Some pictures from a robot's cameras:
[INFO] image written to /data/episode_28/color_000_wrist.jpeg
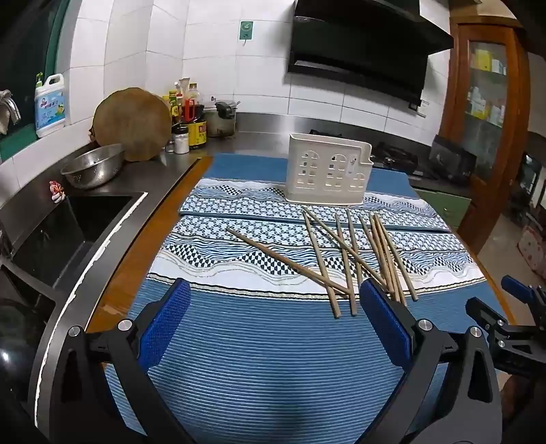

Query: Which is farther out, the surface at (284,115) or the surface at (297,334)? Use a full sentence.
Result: Of the pair the surface at (284,115) and the surface at (297,334), the one farther out is the surface at (284,115).
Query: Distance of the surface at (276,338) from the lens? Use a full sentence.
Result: Looking through the camera, the surface at (276,338) is about 8.5 in away.
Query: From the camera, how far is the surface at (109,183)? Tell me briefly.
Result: The depth at the surface at (109,183) is 20.9 in.
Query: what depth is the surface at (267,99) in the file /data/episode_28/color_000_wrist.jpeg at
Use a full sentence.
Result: Measured from the camera, the surface at (267,99) in the file /data/episode_28/color_000_wrist.jpeg is 42.7 in away.
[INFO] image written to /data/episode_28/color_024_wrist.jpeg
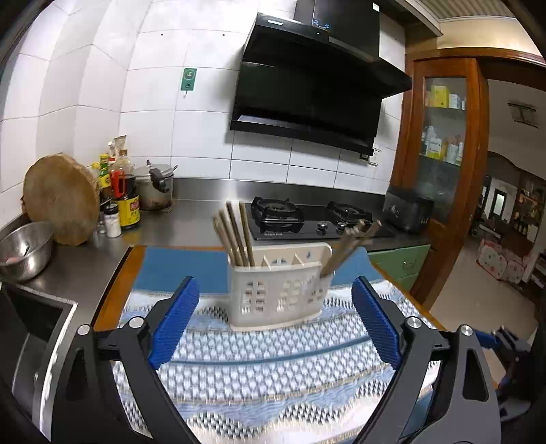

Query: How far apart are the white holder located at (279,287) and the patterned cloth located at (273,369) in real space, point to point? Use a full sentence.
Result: The white holder located at (279,287) and the patterned cloth located at (273,369) are 5.6 in apart.
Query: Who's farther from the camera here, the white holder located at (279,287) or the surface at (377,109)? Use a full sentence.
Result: For the white holder located at (279,287) versus the surface at (377,109), the deeper object is the surface at (377,109).
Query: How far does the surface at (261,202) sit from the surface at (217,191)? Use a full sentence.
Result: The segment joining the surface at (217,191) and the surface at (261,202) has a length of 10.5 in.
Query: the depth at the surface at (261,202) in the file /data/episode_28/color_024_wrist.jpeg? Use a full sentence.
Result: From the lens, the surface at (261,202) in the file /data/episode_28/color_024_wrist.jpeg is about 39.6 in away.
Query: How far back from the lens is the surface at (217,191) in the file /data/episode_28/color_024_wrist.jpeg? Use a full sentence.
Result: In camera coordinates, the surface at (217,191) in the file /data/episode_28/color_024_wrist.jpeg has a depth of 43.2 in.
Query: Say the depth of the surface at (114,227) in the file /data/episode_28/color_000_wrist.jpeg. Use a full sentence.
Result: The estimated depth of the surface at (114,227) in the file /data/episode_28/color_000_wrist.jpeg from the camera is 14.2 in.
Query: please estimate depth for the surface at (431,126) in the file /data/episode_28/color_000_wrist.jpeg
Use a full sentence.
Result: The z-distance from the camera to the surface at (431,126) in the file /data/episode_28/color_000_wrist.jpeg is 44.7 in.
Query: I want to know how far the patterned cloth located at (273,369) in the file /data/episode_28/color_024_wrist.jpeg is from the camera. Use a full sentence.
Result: The depth of the patterned cloth located at (273,369) in the file /data/episode_28/color_024_wrist.jpeg is 11.0 in.
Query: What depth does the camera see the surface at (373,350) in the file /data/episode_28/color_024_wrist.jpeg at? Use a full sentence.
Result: Along the camera's viewing axis, the surface at (373,350) in the file /data/episode_28/color_024_wrist.jpeg is 12.6 in out.
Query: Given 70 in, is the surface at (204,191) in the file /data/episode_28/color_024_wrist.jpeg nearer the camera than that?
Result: yes
